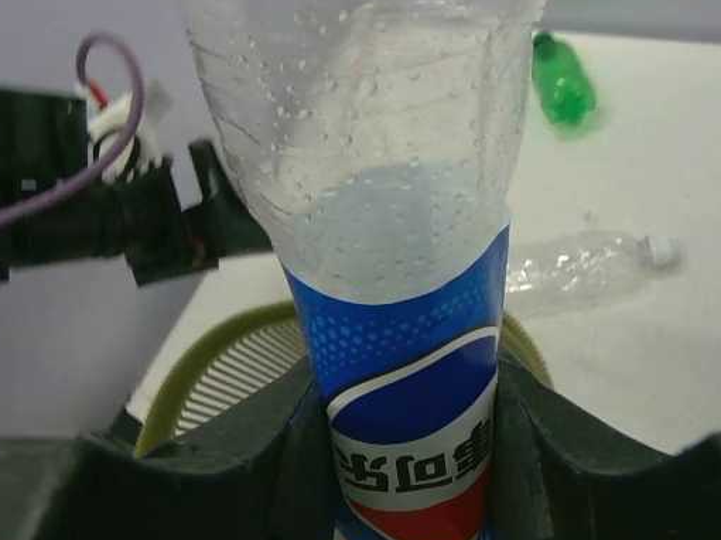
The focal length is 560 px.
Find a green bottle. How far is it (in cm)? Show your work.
Position in the image: (566, 94)
Opposite edges: (536, 86), (582, 71)
Apparent span = √((582 − 536)² + (86 − 71)²) = 48 px
Actual span ≈ 5.3 cm
Depth = focal length × actual span / apparent span = 560 × 5.3 / 48 = 61.8 cm
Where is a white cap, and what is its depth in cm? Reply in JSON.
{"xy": [663, 253], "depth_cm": 52.7}
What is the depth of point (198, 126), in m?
0.776
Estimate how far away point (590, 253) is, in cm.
58.8
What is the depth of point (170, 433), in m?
0.341
